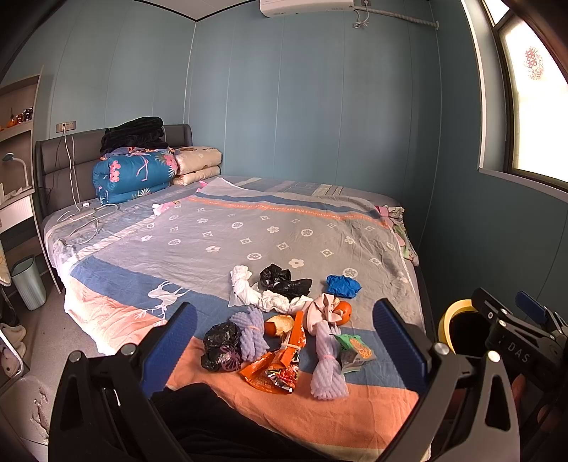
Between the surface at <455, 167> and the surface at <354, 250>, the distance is 3.5 ft.
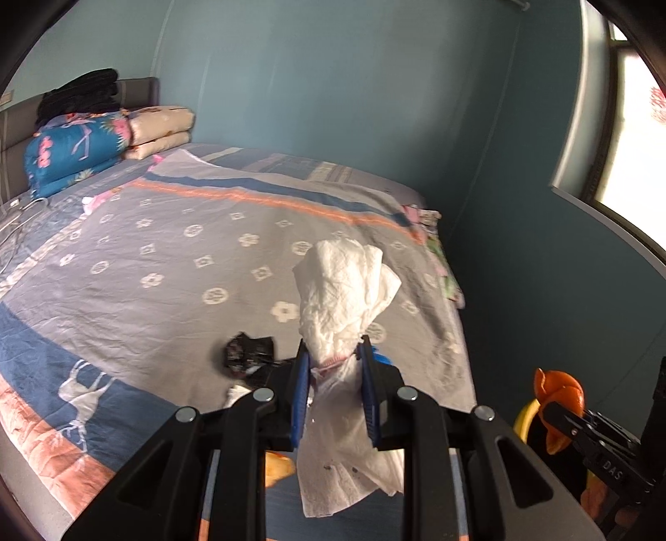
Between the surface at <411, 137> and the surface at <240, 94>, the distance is 4.0 ft.
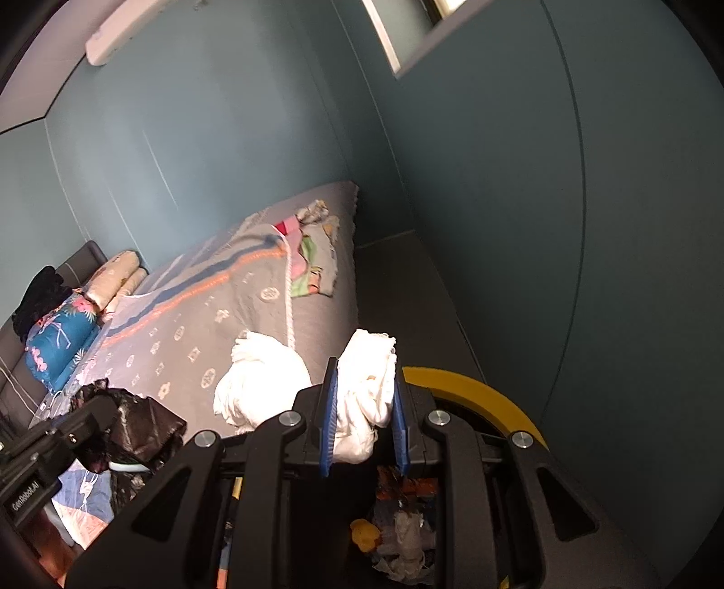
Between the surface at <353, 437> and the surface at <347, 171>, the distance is 5.3 ft.
